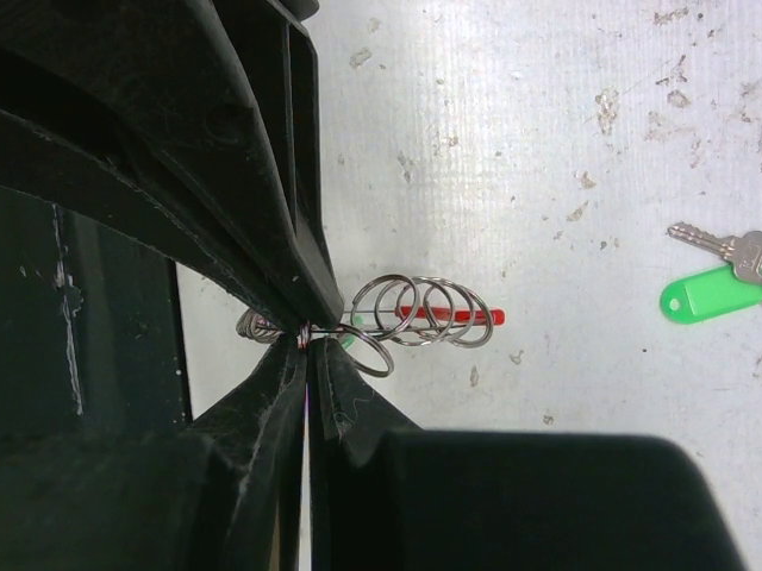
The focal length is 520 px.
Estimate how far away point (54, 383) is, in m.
0.30
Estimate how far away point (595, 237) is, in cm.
25.7
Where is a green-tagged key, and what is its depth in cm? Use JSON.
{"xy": [707, 294], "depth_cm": 25.1}
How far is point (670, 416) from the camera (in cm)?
26.3
